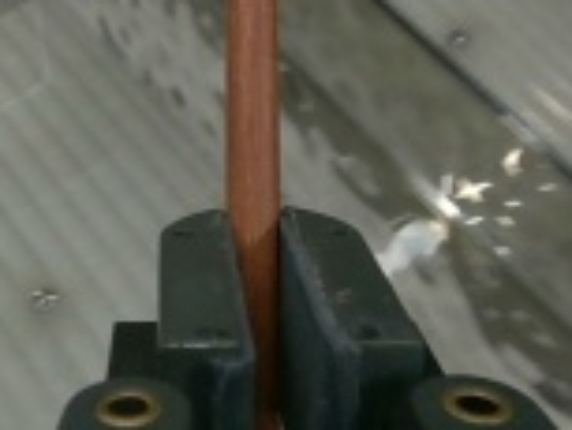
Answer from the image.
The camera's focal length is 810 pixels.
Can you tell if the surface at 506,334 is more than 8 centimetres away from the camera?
yes
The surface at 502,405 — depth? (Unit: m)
approx. 0.072 metres
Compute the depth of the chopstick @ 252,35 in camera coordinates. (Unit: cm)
approx. 9.8 centimetres
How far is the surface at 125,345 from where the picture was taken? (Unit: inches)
approx. 3.4 inches
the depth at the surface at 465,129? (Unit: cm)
approx. 22.1 centimetres
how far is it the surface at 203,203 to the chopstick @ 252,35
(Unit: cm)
approx. 17.5 centimetres
